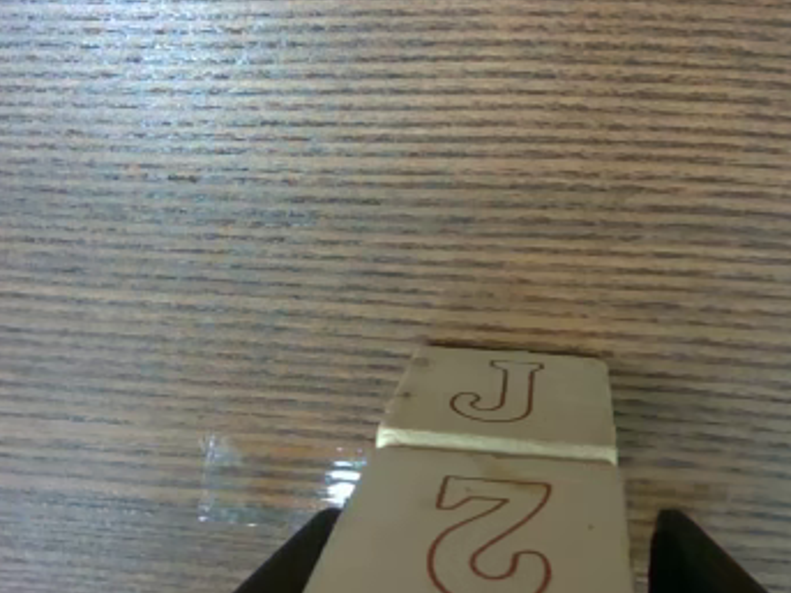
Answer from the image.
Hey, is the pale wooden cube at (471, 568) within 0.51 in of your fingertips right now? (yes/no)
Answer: No.
